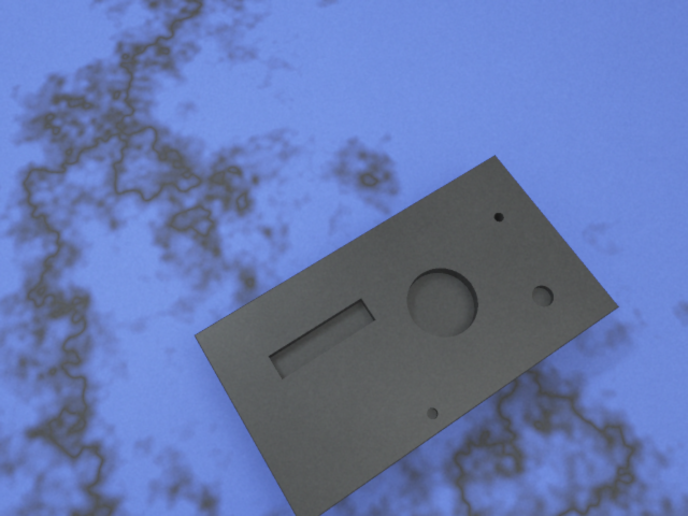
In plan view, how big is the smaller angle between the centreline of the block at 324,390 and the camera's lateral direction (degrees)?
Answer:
33°
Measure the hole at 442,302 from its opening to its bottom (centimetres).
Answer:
0.7 centimeters
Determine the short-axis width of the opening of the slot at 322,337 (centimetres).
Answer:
1.1 centimeters
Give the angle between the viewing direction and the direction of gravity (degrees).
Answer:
19°
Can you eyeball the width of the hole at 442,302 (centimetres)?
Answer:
3.0 centimeters
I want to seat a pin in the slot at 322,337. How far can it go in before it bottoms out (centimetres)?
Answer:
0.5 centimeters
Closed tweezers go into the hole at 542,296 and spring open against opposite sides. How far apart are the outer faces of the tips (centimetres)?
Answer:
0.9 centimeters
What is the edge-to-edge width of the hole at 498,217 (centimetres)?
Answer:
0.4 centimeters
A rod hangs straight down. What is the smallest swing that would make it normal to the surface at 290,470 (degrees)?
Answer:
0°
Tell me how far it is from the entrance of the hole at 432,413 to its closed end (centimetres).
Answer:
0.3 centimeters
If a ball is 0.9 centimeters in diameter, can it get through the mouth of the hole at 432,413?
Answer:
No
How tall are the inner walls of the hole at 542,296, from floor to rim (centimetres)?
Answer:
0.4 centimeters
